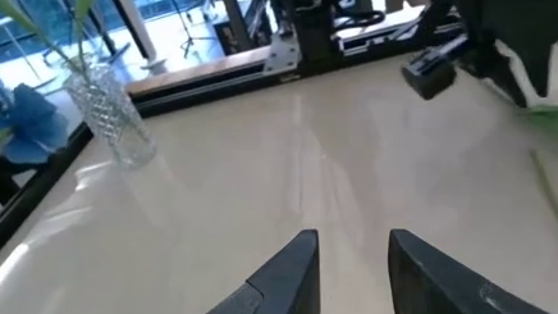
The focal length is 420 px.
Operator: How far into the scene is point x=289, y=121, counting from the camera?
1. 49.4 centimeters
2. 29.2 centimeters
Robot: 1
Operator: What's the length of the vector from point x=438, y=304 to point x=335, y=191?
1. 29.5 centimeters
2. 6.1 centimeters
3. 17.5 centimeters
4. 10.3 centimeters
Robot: 1
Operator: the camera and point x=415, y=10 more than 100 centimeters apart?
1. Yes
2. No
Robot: 2
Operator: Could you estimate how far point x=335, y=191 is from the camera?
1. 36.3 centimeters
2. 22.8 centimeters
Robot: 1
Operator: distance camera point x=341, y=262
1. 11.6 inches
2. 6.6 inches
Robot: 1
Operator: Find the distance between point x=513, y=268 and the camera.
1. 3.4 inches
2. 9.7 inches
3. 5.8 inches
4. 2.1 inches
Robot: 2
